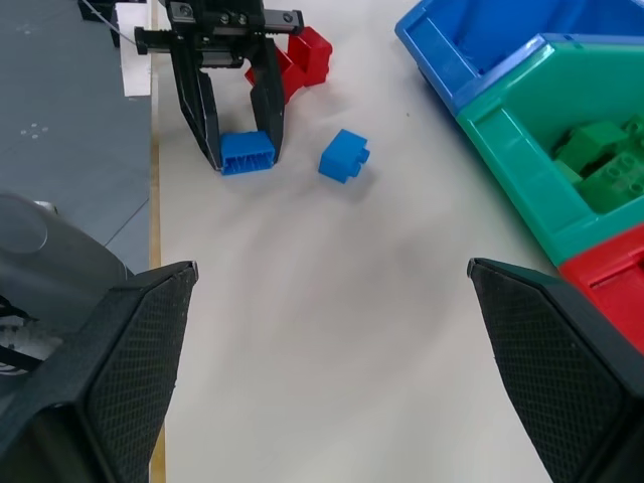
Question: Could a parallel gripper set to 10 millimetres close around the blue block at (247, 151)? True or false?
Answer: false

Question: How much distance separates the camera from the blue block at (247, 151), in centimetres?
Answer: about 23.2 centimetres

